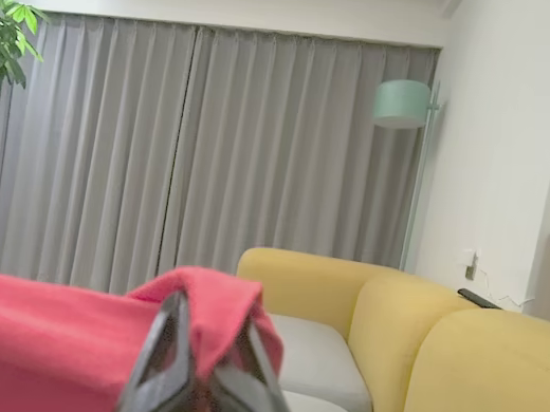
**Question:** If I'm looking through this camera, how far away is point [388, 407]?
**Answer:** 1.42m

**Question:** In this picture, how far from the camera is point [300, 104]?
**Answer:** 3.52m

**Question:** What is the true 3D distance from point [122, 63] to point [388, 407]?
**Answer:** 2.97m

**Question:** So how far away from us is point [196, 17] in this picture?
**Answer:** 3.53m

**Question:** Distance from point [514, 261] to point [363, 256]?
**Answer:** 1.78m

